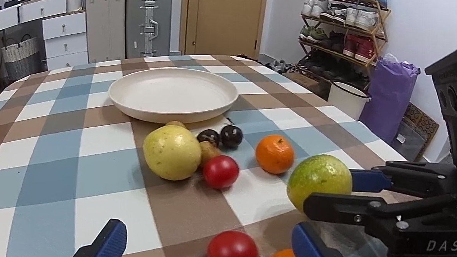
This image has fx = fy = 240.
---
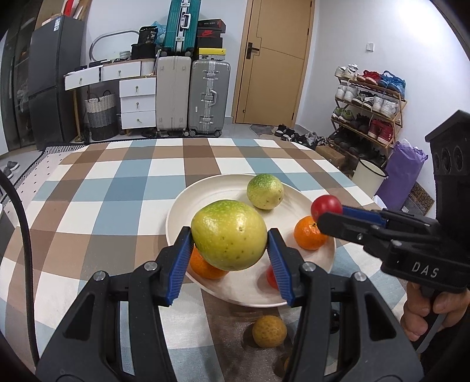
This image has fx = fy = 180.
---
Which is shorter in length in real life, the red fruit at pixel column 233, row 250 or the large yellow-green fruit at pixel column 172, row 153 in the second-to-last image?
the red fruit

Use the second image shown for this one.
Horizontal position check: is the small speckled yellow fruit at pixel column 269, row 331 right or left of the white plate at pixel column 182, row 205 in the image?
right

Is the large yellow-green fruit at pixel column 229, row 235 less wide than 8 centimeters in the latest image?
yep

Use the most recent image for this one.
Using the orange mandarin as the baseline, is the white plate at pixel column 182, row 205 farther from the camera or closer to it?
farther

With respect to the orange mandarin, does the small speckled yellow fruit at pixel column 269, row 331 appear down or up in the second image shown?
down

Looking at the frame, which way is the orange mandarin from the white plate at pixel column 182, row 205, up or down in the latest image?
down

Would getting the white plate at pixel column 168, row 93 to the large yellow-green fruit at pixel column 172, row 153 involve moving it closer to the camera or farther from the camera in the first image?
closer

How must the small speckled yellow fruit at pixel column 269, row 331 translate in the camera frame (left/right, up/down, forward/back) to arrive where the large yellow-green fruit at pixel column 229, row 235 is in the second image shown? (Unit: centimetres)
left 3.7 centimeters; up 10.8 centimeters; back 2.2 centimeters

